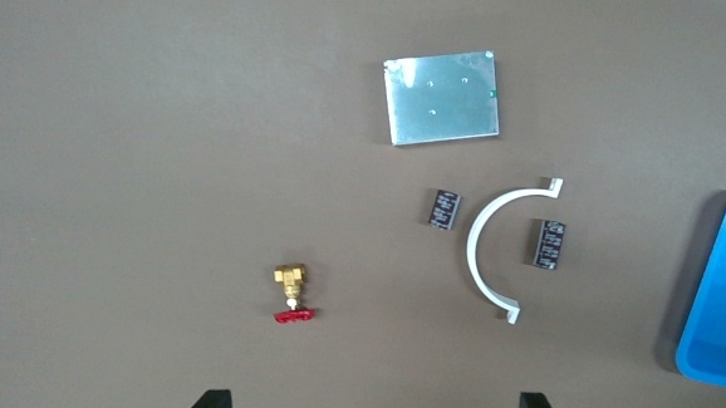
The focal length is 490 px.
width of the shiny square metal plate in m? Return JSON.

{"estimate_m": 0.132}

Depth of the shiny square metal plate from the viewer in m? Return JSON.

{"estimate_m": 0.582}

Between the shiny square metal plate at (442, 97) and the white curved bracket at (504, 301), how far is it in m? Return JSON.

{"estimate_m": 0.275}

